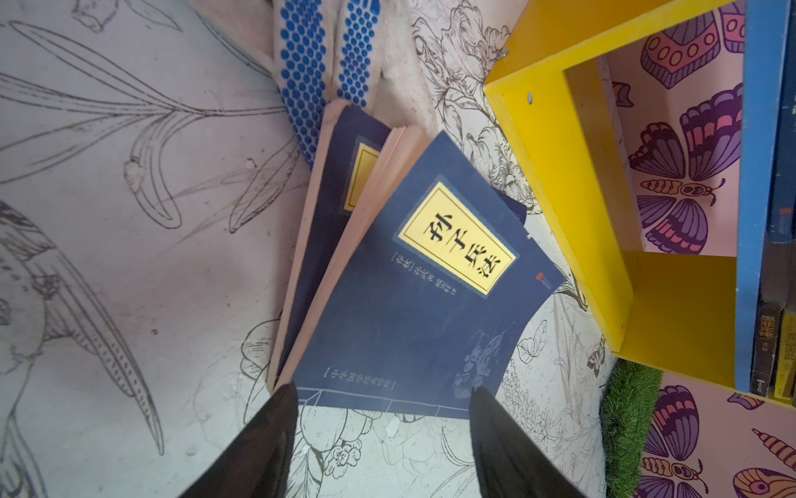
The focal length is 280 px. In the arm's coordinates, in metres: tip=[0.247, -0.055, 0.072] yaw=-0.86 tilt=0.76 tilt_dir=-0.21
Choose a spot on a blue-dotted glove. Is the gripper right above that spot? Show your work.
Blue-dotted glove: pixel (311, 64)
Going straight down, the gripper lands at: (322, 359)
Gap right in the picture: about -0.002 m
Gap up in the picture: about 0.125 m
Picture right, in the arm's axes = (cos(yaw), sin(yaw)) = (cos(-0.86), sin(-0.86)) = (0.652, -0.758)
Picture up, in the arm's axes = (-sin(yaw), cos(yaw)) = (0.758, 0.652)
Move = gap right * picture right + gap up * picture up = -0.002 * (0.652, -0.758) + 0.125 * (0.758, 0.652) = (0.093, 0.083) m
Goal = tip + move = (0.247, -0.055) + (0.093, 0.083) = (0.340, 0.028) m
Length of the move = sqrt(0.093^2 + 0.083^2) = 0.125 m
Lined up (within 0.02 m)? 0.125 >= 0.02, so no
